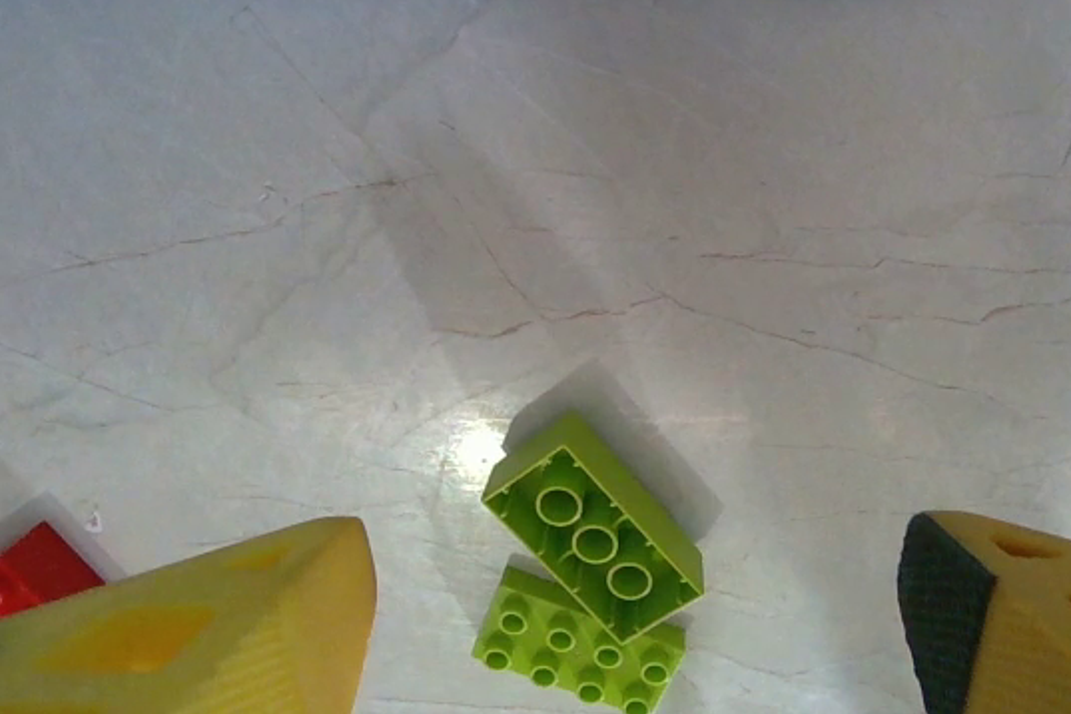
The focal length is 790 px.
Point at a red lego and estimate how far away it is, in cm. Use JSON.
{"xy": [42, 569], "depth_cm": 25.0}
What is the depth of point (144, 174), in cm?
22.1
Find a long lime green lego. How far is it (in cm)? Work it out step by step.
Position in the image: (561, 489)
Edges: (522, 448), (672, 613)
Span in the image = sqrt((672 - 522)^2 + (613 - 448)^2) = 223 px
Real span ≈ 6.6 cm
Depth = focal length * real span / span in the image = 790 * 6.6 / 223 = 23.4 cm
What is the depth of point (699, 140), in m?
0.210
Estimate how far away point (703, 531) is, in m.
0.247
